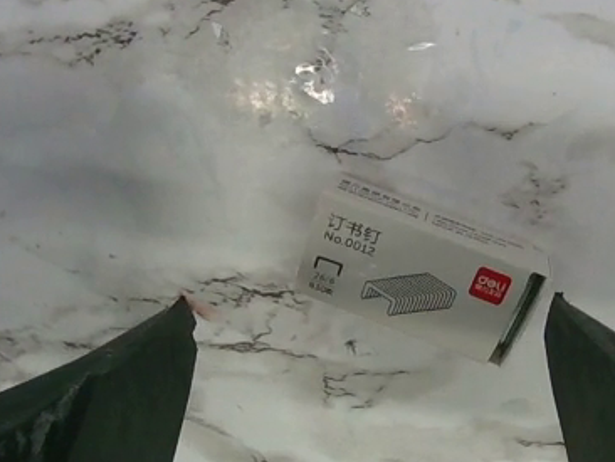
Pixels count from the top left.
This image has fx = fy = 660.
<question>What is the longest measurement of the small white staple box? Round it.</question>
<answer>2 in.</answer>
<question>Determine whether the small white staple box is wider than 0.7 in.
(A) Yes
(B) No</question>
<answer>A</answer>
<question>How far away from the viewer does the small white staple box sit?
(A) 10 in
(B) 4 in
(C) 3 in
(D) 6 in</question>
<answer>D</answer>
